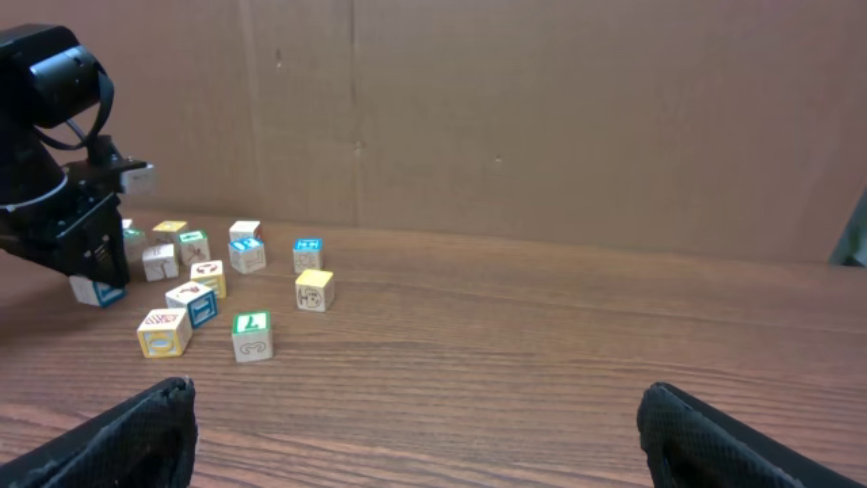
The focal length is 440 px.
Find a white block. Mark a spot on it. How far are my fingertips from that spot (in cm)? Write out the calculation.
Where the fingertips would meet: at (428, 403), depth: about 9.5 cm
White block: at (157, 256), depth: about 47.7 cm
Forward = object depth - fingertip depth = 47.7 - 9.5 = 38.2 cm
Right of the fingertips: about -29.7 cm
Down from the fingertips: about -1.9 cm
Straight-line distance = sqrt(forward^2 + right^2 + down^2) = sqrt(38.2^2 + (-29.7)^2 + (-1.9)^2) = 48.4 cm
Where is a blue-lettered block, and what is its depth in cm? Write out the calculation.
Location: (194, 297)
Edges: (179, 287), (211, 316)
Size in pixels = sqrt((211 - 179)^2 + (316 - 287)^2) = 43 px
True size: about 4.0 cm
Distance from the camera = focal length * true size / size in pixels = 440 * 4.0 / 43 = 40.9 cm
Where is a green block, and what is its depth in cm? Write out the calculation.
Location: (254, 320)
Edges: (234, 324), (269, 320)
Size in pixels = sqrt((269 - 234)^2 + (324 - 320)^2) = 35 px
True size: about 2.9 cm
Distance from the camera = focal length * true size / size in pixels = 440 * 2.9 / 35 = 36.5 cm
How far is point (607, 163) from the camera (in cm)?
57.3
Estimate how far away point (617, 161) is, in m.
0.571
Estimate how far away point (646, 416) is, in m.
0.092
